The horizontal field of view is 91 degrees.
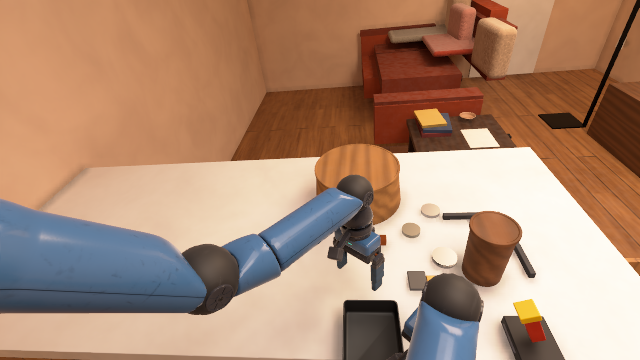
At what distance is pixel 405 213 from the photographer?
38.86 inches

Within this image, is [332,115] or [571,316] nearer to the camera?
[571,316]

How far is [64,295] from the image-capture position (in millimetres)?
291

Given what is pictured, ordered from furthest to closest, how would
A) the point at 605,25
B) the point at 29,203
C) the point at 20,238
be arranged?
1. the point at 605,25
2. the point at 29,203
3. the point at 20,238

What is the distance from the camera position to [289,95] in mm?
4182

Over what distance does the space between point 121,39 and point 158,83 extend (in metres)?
0.33

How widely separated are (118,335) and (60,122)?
1003 millimetres

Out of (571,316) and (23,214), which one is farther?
(571,316)

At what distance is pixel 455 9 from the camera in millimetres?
3093

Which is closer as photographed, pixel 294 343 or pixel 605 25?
pixel 294 343

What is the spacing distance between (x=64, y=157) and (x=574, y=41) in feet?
16.12

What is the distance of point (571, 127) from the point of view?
2870mm

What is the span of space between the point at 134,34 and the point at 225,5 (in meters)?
1.56

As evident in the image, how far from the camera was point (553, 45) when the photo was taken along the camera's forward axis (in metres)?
3.74

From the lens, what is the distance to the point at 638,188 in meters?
2.20

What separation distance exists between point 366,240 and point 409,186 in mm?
483

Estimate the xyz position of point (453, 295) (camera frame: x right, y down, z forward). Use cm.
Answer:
(16.9, 14.6, 40.2)

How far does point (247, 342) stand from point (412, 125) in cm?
201.2

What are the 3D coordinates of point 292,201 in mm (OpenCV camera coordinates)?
(-94, 74, 1089)

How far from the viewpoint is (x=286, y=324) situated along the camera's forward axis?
74.0 centimetres

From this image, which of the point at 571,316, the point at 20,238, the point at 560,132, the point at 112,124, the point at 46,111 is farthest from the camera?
the point at 560,132

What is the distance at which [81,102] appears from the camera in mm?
1410

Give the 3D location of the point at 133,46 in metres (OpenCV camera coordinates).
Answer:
(-1.030, -0.737, 1.757)
